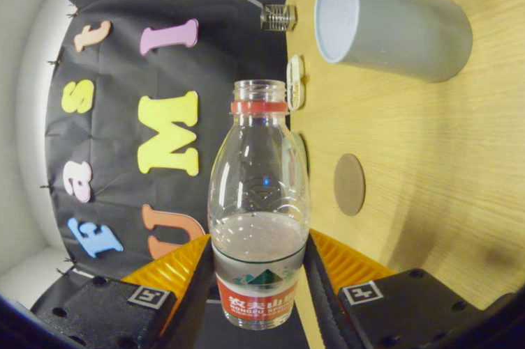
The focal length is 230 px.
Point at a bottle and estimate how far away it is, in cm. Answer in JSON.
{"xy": [260, 206], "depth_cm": 10.7}
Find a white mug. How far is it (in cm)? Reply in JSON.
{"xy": [390, 27], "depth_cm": 8.8}
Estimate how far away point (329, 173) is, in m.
0.39
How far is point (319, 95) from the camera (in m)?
0.45
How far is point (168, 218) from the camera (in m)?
0.87
